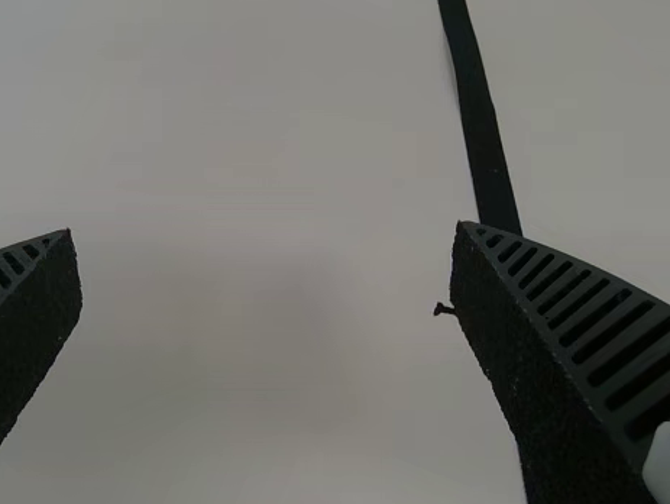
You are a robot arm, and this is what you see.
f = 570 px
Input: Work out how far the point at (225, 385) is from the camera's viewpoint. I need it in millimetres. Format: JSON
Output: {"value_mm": 278}
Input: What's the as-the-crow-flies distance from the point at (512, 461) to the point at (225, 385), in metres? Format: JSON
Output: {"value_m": 0.140}
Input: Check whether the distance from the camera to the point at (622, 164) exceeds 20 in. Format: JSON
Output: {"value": false}
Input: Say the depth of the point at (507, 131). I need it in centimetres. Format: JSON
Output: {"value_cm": 39.3}
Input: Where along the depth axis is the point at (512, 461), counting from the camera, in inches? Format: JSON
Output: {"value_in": 10.5}
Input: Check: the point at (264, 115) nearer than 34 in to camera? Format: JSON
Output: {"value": true}
